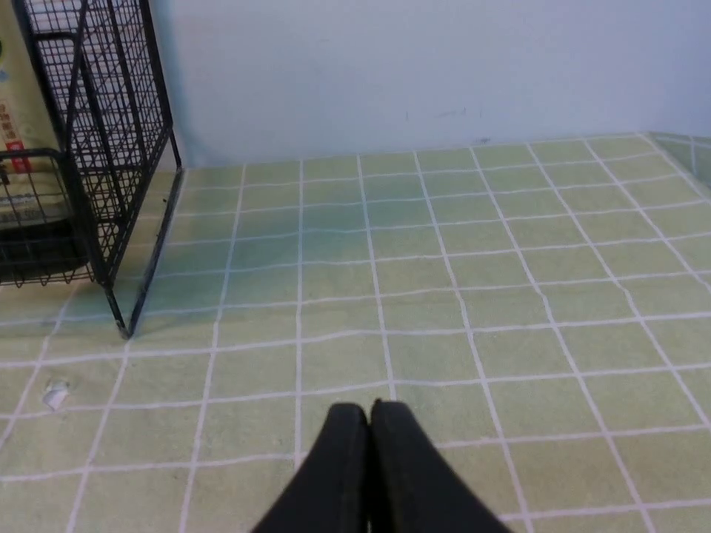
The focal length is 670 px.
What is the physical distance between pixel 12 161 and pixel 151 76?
0.218 metres

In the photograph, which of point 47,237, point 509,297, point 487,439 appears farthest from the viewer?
point 509,297

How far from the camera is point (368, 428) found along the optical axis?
0.103 metres

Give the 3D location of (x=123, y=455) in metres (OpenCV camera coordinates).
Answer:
(-0.109, 0.089, 0.315)

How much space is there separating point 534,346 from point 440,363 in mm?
54

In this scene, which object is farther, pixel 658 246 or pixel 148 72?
pixel 148 72

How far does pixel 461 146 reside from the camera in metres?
0.594

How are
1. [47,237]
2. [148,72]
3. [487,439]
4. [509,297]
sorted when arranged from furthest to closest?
[148,72]
[509,297]
[47,237]
[487,439]

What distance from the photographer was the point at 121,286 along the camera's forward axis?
1.414ft

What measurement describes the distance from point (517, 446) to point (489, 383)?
0.140 feet

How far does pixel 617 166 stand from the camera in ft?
1.803

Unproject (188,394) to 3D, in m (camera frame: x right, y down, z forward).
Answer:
(-0.087, 0.067, 0.348)

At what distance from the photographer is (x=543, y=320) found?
0.388m

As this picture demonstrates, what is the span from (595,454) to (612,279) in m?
0.146

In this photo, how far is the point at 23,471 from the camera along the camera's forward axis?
1.014 ft

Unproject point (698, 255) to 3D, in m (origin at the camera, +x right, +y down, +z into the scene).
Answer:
(0.221, -0.007, 0.438)

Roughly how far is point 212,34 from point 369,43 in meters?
0.123

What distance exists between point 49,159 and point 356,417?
0.275 meters

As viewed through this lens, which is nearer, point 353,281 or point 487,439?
point 487,439

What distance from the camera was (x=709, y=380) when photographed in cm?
34.2

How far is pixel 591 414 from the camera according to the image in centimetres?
32.5

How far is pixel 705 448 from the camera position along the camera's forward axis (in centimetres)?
30.6

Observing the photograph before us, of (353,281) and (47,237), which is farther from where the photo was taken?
(353,281)
